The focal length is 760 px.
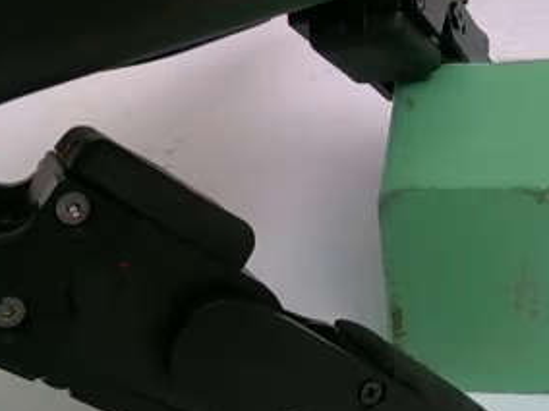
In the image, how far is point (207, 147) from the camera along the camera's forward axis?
220mm

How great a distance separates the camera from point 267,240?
183mm

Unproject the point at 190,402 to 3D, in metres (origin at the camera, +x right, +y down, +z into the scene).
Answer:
(-0.010, 0.022, 0.089)

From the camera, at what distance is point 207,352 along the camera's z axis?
8.7 centimetres

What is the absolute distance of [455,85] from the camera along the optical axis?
0.432ft

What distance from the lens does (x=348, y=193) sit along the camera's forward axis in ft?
0.625

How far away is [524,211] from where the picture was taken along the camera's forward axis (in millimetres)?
109

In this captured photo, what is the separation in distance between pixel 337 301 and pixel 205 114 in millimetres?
94

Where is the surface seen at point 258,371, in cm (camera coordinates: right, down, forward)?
(-0.2, 1.9, 8.9)

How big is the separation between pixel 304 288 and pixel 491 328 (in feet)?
0.170

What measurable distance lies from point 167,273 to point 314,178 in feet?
0.381

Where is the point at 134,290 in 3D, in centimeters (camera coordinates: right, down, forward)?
(-1.5, 0.9, 8.4)

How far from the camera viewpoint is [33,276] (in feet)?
0.260

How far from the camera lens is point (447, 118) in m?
0.124

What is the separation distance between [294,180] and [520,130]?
8.8 centimetres

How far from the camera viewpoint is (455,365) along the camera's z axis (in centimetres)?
13.2
